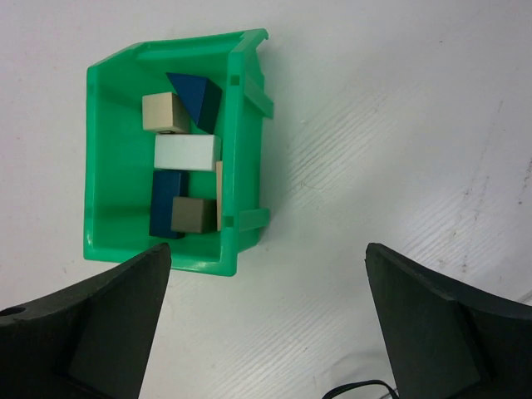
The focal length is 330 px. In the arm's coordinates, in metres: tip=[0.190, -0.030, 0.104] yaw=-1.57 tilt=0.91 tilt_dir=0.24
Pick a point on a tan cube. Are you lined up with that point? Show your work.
Tan cube: at (165, 110)
Going straight down, the gripper lands at: (313, 226)
Offset right in the image ≈ -0.113 m
Offset up in the image ≈ 0.091 m
Image right, in the arm's axes = (cos(yaw), sin(yaw)) = (cos(-1.57), sin(-1.57)) = (0.001, -1.000)
Image up, in the arm's axes = (-sin(yaw), cos(yaw)) = (1.000, 0.001)
Move = offset right × image right + offset up × image up = -0.113 × (0.001, -1.000) + 0.091 × (1.000, 0.001) = (0.091, 0.113) m
Goal = tip + move = (0.190, -0.030) + (0.091, 0.113) = (0.281, 0.083) m
Length of the move = √(0.091² + 0.113²) = 0.145 m
Lined up (within 0.02 m)? 0.145 ≥ 0.02, so no
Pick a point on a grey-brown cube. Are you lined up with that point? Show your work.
Grey-brown cube: at (192, 214)
Going straight down, the gripper lands at: (313, 226)
Offset right in the image ≈ -0.088 m
Offset up in the image ≈ 0.009 m
Image right, in the arm's axes = (cos(yaw), sin(yaw)) = (cos(-1.57), sin(-1.57)) = (0.001, -1.000)
Image up, in the arm's axes = (-sin(yaw), cos(yaw)) = (1.000, 0.001)
Move = offset right × image right + offset up × image up = -0.088 × (0.001, -1.000) + 0.009 × (1.000, 0.001) = (0.009, 0.088) m
Goal = tip + move = (0.190, -0.030) + (0.009, 0.088) = (0.199, 0.058) m
Length of the move = √(0.009² + 0.088²) = 0.088 m
Lined up (within 0.02 m)? 0.088 ≥ 0.02, so no
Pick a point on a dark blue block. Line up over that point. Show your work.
Dark blue block: at (165, 199)
Going straight down, the gripper lands at: (313, 226)
Offset right in the image ≈ -0.120 m
Offset up in the image ≈ 0.021 m
Image right, in the arm's axes = (cos(yaw), sin(yaw)) = (cos(-1.57), sin(-1.57)) = (0.001, -1.000)
Image up, in the arm's axes = (-sin(yaw), cos(yaw)) = (1.000, 0.001)
Move = offset right × image right + offset up × image up = -0.120 × (0.001, -1.000) + 0.021 × (1.000, 0.001) = (0.021, 0.120) m
Goal = tip + move = (0.190, -0.030) + (0.021, 0.120) = (0.211, 0.090) m
Length of the move = √(0.021² + 0.120²) = 0.122 m
Lined up to begin with (within 0.02 m)? 0.122 ≥ 0.02, so no
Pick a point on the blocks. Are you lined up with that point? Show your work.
Blocks: at (184, 150)
Going straight down, the gripper lands at: (313, 226)
Offset right in the image ≈ -0.105 m
Offset up in the image ≈ 0.062 m
Image right, in the arm's axes = (cos(yaw), sin(yaw)) = (cos(-1.57), sin(-1.57)) = (0.001, -1.000)
Image up, in the arm's axes = (-sin(yaw), cos(yaw)) = (1.000, 0.001)
Move = offset right × image right + offset up × image up = -0.105 × (0.001, -1.000) + 0.062 × (1.000, 0.001) = (0.062, 0.105) m
Goal = tip + move = (0.190, -0.030) + (0.062, 0.105) = (0.252, 0.075) m
Length of the move = √(0.062² + 0.105²) = 0.122 m
Lined up (within 0.02 m)? 0.122 ≥ 0.02, so no
